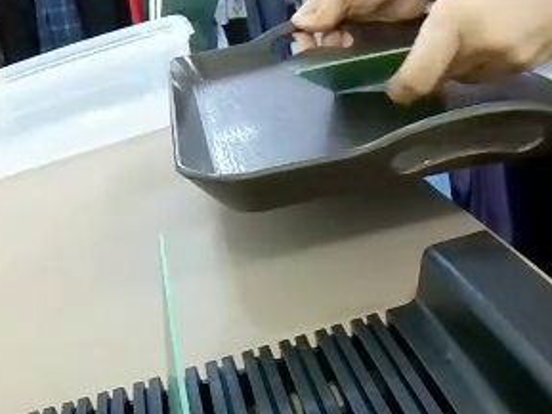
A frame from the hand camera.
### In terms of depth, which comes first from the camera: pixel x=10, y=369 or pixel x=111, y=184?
Pixel x=10, y=369.

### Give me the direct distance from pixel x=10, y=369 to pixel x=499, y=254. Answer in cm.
24.3 cm.

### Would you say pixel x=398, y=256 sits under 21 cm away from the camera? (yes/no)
No.

